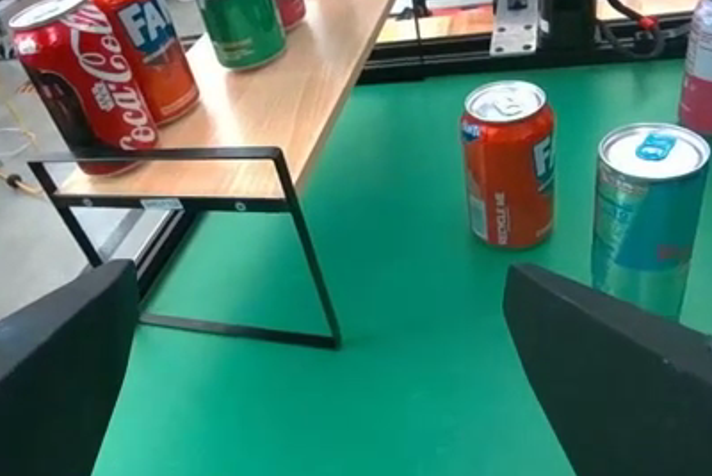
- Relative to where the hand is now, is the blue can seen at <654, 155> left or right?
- right
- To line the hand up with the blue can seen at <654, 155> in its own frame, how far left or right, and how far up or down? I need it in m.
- right by 0.198m; down by 0.036m
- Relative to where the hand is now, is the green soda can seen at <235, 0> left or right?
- left
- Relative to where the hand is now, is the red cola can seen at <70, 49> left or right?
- left
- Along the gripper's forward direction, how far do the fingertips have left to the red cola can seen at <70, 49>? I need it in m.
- about 0.275m
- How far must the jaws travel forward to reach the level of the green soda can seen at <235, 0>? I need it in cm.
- about 39.3cm
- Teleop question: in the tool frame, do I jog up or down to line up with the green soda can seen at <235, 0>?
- up
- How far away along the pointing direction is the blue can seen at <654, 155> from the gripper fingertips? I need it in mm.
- about 202mm
